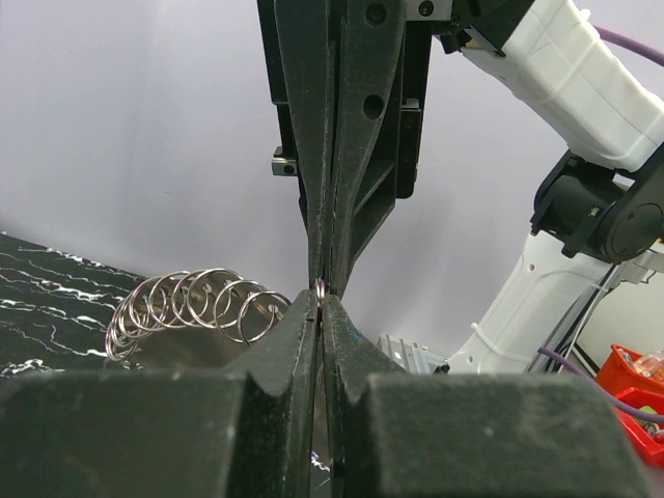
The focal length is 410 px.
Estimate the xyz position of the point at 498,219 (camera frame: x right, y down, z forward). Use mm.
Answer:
(292, -55, 678)

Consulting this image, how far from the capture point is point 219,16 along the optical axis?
567 mm

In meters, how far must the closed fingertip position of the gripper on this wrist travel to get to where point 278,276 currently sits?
0.585

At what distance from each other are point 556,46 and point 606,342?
113.94 inches

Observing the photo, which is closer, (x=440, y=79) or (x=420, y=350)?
(x=440, y=79)

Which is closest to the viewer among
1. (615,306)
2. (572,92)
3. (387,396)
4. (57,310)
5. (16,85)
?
(387,396)

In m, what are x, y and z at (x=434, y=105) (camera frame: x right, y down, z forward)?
(0.165, -0.221, 0.609)

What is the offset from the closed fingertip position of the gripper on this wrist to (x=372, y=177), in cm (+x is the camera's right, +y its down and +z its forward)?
(2.4, -5.2, 3.7)

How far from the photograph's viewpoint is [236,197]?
0.673 m

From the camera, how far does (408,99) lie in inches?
7.44

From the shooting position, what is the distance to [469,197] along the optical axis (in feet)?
2.182

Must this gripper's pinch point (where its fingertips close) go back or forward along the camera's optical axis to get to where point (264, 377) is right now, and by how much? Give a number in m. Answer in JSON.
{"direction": "back", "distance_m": 0.077}

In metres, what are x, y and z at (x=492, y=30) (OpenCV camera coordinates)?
(0.103, -0.136, 0.247)

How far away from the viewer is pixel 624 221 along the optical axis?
0.343m

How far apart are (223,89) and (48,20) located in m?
0.272

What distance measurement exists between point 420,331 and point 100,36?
2.366ft

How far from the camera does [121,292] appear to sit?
65.3 centimetres

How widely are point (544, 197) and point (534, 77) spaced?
15.4 centimetres

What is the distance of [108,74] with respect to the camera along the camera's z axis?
60.6 centimetres

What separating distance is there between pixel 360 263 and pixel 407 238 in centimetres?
9.2

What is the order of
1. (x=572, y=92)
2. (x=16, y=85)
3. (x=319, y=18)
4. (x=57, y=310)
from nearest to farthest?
(x=319, y=18) → (x=572, y=92) → (x=57, y=310) → (x=16, y=85)

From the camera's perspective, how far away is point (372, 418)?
33 mm

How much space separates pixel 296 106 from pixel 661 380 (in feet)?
9.122

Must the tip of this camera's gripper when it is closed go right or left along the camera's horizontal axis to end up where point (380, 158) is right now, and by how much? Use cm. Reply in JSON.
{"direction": "right", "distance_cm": 2.8}

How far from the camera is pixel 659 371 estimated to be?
2197mm

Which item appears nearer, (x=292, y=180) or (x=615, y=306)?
(x=292, y=180)
